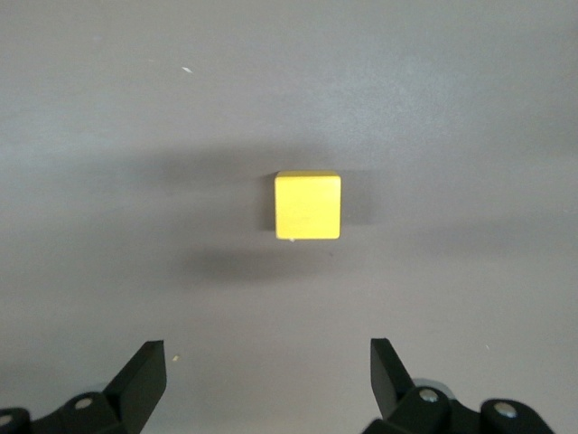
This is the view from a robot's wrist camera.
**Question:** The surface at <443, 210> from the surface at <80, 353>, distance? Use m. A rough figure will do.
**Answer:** Approximately 0.39 m

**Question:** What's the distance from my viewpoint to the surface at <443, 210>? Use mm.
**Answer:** Approximately 318 mm

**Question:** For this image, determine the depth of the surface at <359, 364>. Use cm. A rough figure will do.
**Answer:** Approximately 35 cm

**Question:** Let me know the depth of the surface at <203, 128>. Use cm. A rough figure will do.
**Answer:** Approximately 31 cm

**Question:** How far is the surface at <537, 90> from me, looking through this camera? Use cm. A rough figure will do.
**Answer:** Approximately 29 cm

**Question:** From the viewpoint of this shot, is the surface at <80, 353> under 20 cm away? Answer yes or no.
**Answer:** No

